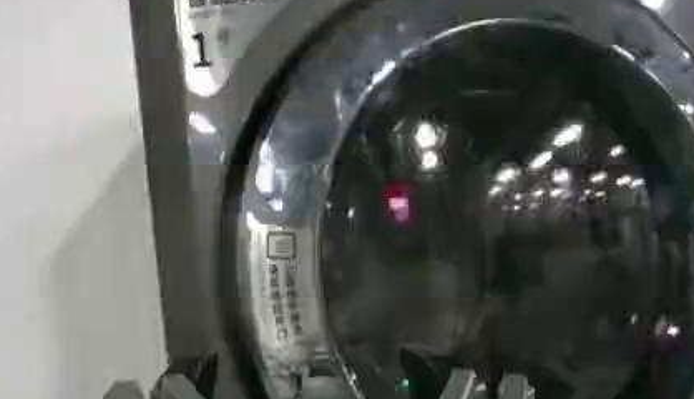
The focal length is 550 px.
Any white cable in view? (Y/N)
N
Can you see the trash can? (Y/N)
N
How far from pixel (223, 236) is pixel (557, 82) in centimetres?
Estimated: 37.5 centimeters.
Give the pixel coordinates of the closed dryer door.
(505, 240)
